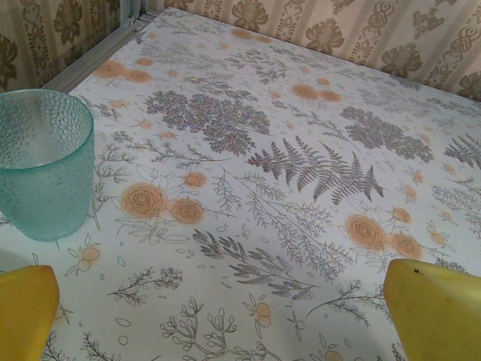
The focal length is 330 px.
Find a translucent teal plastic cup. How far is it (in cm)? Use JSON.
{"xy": [24, 142], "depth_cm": 24.1}
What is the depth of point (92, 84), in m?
0.404
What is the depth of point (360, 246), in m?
0.307
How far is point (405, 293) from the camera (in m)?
0.084
